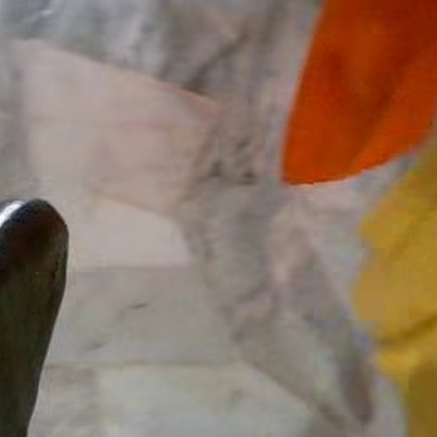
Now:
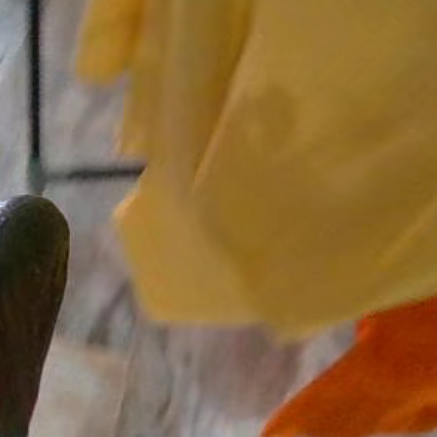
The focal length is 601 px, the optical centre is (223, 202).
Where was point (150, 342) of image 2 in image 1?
[240, 95]
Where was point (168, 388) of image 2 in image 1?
[250, 129]
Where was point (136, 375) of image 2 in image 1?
[223, 115]
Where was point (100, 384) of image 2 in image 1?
[191, 117]
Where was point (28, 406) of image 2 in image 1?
on the gripper
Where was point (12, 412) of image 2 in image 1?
on the gripper
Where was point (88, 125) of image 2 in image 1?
out of view
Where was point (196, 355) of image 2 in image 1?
[279, 109]
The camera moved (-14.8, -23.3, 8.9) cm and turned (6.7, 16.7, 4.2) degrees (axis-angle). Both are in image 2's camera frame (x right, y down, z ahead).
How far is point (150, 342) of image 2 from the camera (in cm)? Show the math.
Match in image 1: (240, 95)
Lens distortion: small
With the camera's turn undone = (240, 95) rotated by (-6.7, -16.7, -4.2) degrees = (56, 170)
Shift in y = 170 - 342 = -172 px
Pixels from centre = 170 - 202 = -32 px
Depth = (focal length × move down - pixels from centre × move ahead) / shift = (601 × (-23.3) - (-32) × 8.9) / (-172) = (-14003.3 - (-284.8)) / (-172) = -13718.5 / (-172) = 79.8 cm
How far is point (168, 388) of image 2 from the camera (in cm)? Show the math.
Match in image 1: (250, 129)
Lens distortion: small
With the camera's turn undone = (250, 129) rotated by (-6.7, -16.7, -4.2) degrees = (69, 204)
Shift in y = 204 - 388 = -184 px
Pixels from centre = 204 - 202 = 2 px
Depth = (focal length × move down - pixels from centre × move ahead) / shift = (601 × (-23.3) - 2 × 8.9) / (-184) = (-14003.3 - 17.8) / (-184) = -14021.1 / (-184) = 76.2 cm
